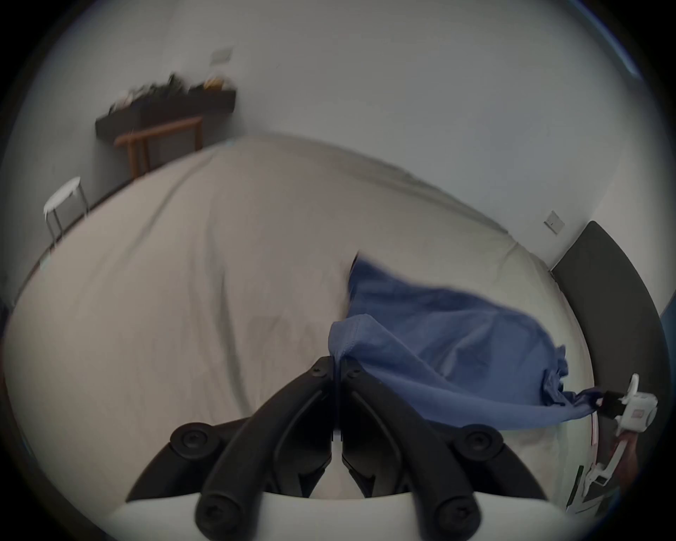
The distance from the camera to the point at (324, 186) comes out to 51.5 centimeters.
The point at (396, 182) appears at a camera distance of 70.2 centimeters.
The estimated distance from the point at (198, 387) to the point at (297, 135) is 111.3 centimeters.
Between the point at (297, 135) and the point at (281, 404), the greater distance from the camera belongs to the point at (297, 135).
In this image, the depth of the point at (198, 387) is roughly 14.9 centimeters.
